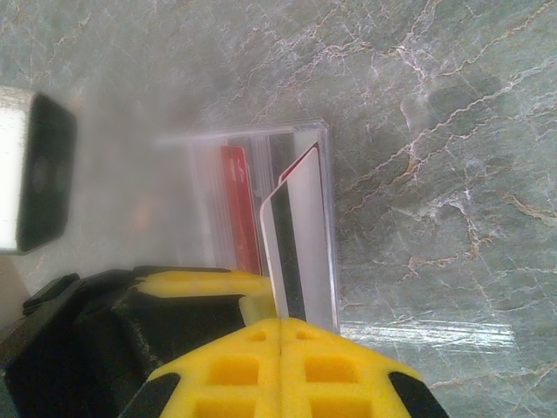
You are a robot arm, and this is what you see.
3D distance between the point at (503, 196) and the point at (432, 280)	52 millimetres.
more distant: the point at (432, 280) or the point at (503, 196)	The point at (432, 280).
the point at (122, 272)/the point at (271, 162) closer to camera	The point at (122, 272).
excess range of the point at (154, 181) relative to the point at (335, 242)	51 millimetres.
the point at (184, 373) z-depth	64 millimetres.
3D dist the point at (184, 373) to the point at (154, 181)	197 millimetres.
